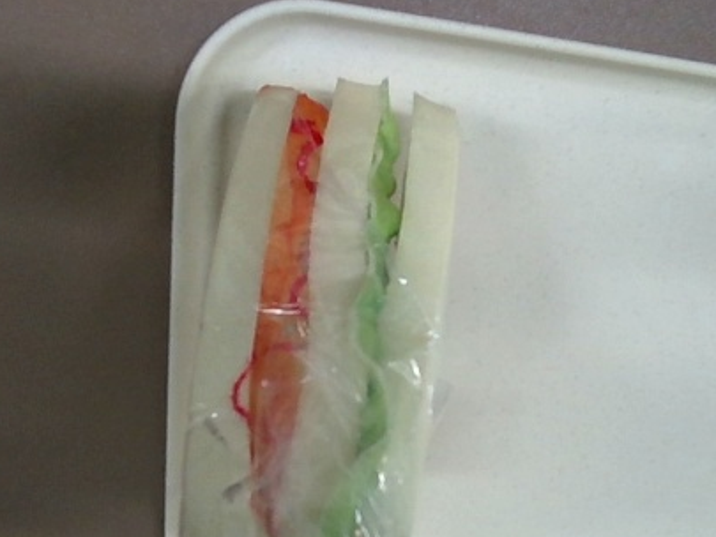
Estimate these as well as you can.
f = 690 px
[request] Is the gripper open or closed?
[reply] Can't tell; no gripper is visible
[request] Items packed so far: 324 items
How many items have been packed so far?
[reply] 324 items
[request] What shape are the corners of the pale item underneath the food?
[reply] Rounded
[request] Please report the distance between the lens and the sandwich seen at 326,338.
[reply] Approximately 4.9 in
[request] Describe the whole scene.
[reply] A sandwich in clear plastic wrap lies on a white or cream tray with a raised rim. It has three pale slices, with an orange-red filling with thin red strands in one gap and a wavy green filling in the other. The tray sits on a plain brownish-grey surface.
